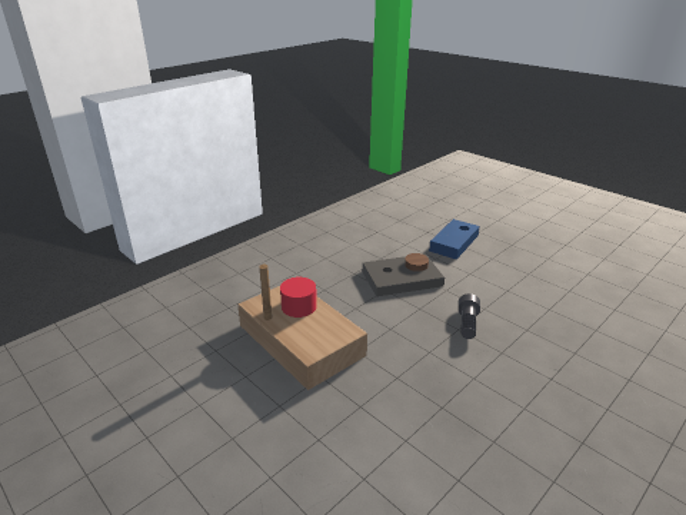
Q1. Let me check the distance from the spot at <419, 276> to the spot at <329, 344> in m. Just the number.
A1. 0.138

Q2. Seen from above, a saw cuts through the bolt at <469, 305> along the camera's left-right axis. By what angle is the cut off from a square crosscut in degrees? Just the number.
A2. 12

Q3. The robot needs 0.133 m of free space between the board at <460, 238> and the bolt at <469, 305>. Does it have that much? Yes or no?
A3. no

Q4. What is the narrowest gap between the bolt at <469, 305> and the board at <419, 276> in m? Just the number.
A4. 0.035

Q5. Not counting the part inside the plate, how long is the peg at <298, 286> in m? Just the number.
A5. 0.020

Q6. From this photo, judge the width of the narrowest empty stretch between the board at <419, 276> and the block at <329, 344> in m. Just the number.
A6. 0.060

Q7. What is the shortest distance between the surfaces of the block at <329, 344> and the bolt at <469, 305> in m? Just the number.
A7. 0.078

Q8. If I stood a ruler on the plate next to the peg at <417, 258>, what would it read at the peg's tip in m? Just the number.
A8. 0.007

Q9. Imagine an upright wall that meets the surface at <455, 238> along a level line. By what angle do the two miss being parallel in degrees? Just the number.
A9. 88

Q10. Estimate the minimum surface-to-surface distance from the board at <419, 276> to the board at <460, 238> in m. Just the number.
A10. 0.022

